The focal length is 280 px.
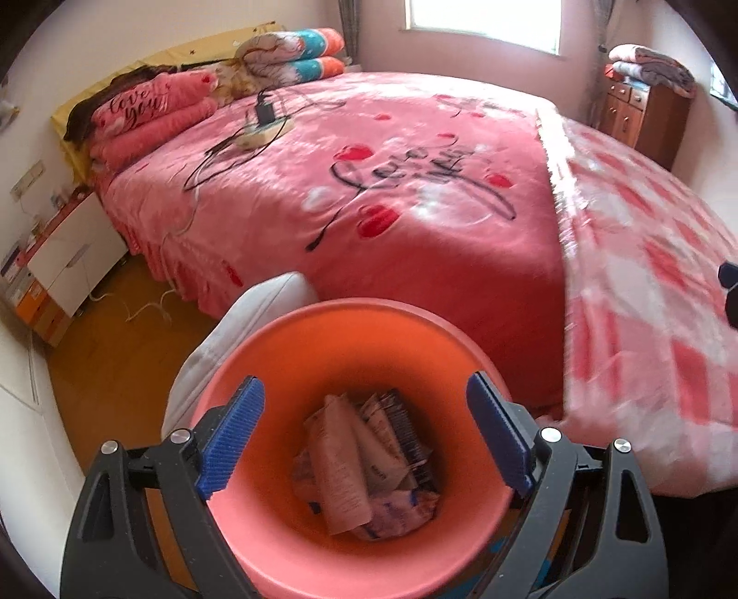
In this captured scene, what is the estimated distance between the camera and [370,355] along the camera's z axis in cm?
24.0

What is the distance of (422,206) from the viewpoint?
1.072 ft

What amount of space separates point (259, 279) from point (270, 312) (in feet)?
0.487

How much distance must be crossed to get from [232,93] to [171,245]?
1273mm

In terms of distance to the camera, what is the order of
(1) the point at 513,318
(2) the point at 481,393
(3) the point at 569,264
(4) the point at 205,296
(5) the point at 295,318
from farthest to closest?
(4) the point at 205,296, (1) the point at 513,318, (5) the point at 295,318, (3) the point at 569,264, (2) the point at 481,393

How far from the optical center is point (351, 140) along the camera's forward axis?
53.4 cm

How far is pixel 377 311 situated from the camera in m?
0.210

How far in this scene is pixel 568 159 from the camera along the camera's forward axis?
0.757ft

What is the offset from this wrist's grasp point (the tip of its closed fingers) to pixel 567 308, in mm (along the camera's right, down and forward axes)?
(118, -30, 3)

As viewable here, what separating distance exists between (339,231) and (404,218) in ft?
0.254

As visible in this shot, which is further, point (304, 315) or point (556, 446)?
point (304, 315)

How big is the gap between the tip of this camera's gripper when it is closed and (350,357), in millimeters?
111

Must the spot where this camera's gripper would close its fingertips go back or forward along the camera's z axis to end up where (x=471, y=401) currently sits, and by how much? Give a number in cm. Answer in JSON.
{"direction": "back", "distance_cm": 2.6}

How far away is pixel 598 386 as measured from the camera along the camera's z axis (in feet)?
0.308

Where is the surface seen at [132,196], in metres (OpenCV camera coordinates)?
(-0.749, -0.337, 0.633)

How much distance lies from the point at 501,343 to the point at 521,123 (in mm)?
706

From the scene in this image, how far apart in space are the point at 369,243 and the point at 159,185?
0.629 m

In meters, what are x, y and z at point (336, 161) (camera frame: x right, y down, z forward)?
(-0.051, -0.246, 0.457)

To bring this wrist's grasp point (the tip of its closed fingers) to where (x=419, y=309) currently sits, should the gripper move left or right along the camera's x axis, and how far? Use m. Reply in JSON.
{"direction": "right", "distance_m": 0.040}

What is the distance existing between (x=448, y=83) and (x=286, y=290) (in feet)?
4.704

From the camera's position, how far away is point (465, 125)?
1.850ft

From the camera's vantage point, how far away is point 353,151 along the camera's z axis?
0.488 m

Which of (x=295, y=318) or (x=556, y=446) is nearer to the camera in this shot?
(x=556, y=446)

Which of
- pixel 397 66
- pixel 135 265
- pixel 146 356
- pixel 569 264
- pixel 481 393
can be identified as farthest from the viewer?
pixel 397 66

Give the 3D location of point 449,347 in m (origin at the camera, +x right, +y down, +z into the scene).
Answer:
(0.061, 0.033, 0.196)

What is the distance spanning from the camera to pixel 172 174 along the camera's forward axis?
54.8cm

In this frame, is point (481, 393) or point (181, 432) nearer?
point (181, 432)
